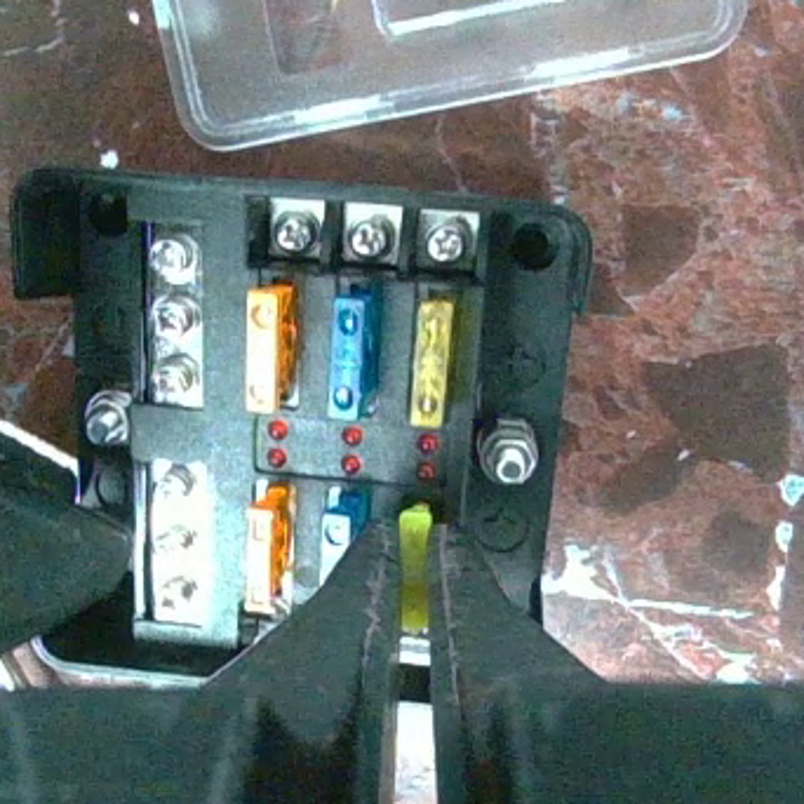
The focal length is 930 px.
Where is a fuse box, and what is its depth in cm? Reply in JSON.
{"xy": [316, 360], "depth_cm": 14.8}
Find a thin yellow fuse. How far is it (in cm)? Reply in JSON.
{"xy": [436, 313], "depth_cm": 14.1}
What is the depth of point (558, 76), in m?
0.138
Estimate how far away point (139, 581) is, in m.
0.159
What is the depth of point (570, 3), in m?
0.135
